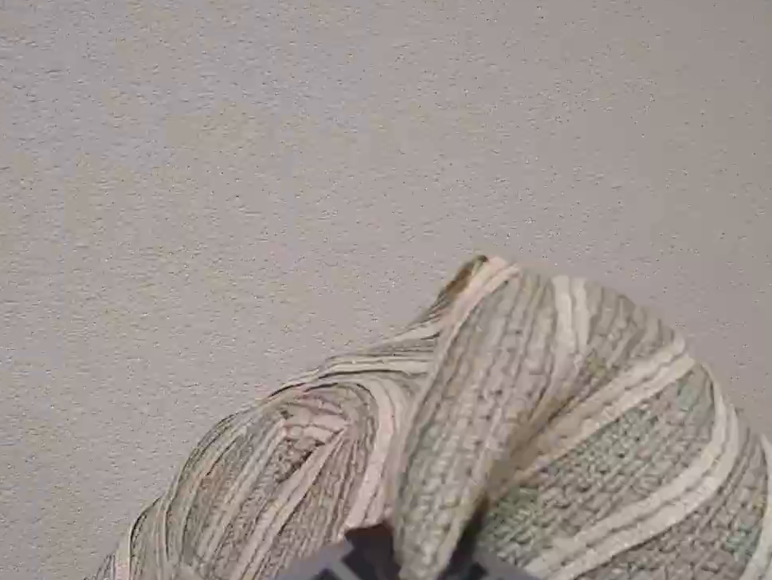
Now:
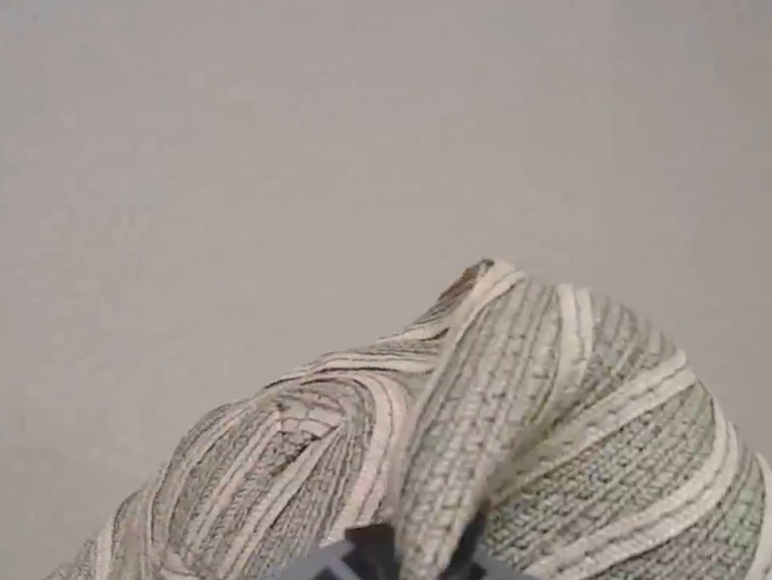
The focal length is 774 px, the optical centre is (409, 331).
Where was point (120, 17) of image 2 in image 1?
out of view
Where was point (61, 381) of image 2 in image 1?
out of view
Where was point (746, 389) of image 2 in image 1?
[588, 197]
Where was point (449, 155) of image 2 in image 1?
out of view
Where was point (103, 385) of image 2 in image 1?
out of view
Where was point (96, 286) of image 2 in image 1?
out of view
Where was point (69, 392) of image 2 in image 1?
out of view
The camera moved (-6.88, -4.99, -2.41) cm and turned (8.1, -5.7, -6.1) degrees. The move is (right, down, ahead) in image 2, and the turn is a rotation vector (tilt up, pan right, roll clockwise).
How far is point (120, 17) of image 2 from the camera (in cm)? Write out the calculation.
Match in image 1: out of view, so can't triangulate
Estimated depth ≈ 52.8 cm
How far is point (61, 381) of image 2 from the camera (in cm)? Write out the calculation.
Match in image 1: out of view, so can't triangulate
Estimated depth ≈ 50.0 cm
